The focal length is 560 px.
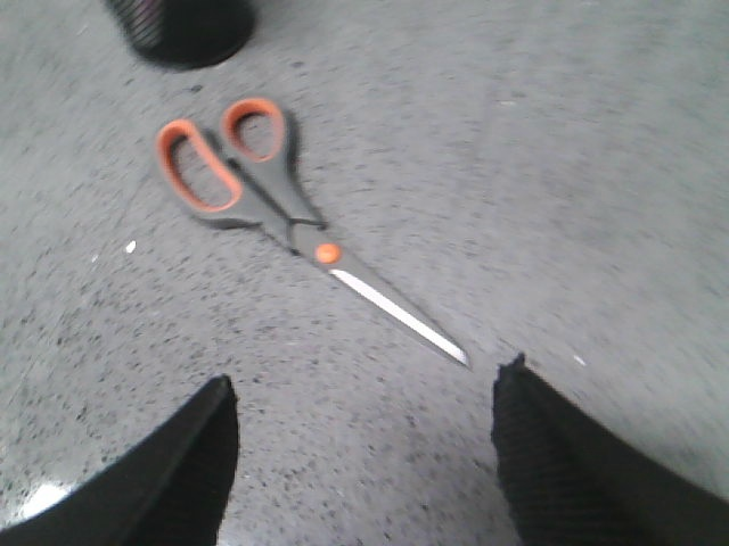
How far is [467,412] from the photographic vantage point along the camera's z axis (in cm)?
23.6

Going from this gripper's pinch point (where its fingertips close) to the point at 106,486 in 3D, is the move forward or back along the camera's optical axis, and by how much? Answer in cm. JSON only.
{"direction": "back", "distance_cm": 4.2}

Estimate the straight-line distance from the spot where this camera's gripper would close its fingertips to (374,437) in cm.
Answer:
12.3

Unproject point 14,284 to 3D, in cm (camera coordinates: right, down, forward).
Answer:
(-17.3, 1.2, 27.5)

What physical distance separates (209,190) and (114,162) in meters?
0.058

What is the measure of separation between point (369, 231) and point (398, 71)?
10.8 centimetres

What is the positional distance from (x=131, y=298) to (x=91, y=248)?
3.8 centimetres

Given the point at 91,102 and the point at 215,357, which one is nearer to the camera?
the point at 215,357

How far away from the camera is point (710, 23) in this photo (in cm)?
32.9

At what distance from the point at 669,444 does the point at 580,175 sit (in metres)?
0.132

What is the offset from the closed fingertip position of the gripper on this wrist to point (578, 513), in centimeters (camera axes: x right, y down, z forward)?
(2.8, 0.3, -4.1)

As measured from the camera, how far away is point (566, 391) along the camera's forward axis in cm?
23.7

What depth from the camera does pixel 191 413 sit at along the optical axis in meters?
0.096

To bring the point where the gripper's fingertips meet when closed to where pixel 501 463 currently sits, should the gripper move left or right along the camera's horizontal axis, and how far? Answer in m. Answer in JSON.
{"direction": "right", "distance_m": 0.026}

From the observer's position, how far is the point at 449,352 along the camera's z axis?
0.245 meters

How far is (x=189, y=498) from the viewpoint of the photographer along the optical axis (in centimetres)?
8.4

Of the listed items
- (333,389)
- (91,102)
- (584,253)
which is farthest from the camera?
(91,102)

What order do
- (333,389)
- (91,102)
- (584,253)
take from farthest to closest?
(91,102)
(584,253)
(333,389)

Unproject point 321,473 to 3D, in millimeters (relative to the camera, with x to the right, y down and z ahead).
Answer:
(-19, 87, 228)

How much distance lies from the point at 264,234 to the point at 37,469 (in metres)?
0.139

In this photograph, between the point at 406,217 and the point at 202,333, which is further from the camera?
the point at 406,217

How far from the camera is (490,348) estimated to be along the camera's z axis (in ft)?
0.811

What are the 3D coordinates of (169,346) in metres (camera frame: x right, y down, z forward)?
(-0.091, 0.039, 0.256)

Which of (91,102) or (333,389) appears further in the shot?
(91,102)

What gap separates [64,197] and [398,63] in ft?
0.651

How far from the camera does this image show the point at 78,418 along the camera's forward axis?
0.800 ft

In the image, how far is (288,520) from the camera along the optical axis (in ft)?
0.726
